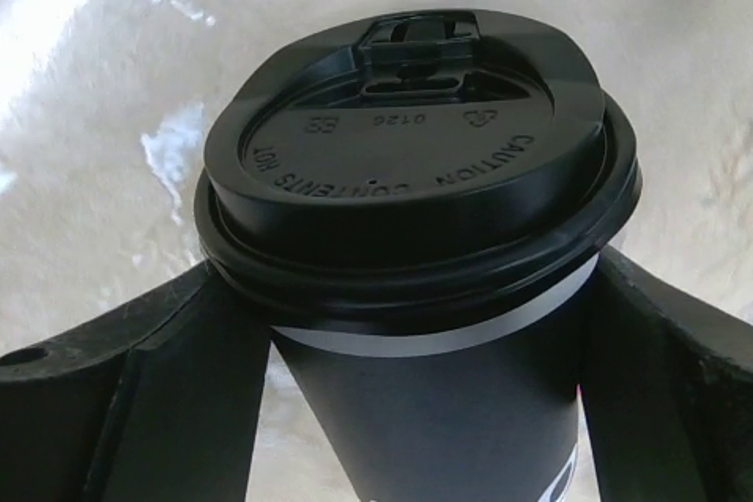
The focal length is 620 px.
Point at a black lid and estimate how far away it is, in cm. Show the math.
Pixel: (410, 142)
Edge pixels: (196, 212), (605, 97)
Size in the image = √((605 − 196)² + (212 − 97)²) = 425 px
Real size ≈ 7.6 cm
Depth = focal length × real size / size in the image = 620 × 7.6 / 425 = 11.1 cm
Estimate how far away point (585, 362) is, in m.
0.122
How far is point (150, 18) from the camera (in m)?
0.163
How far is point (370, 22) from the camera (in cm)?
14.8
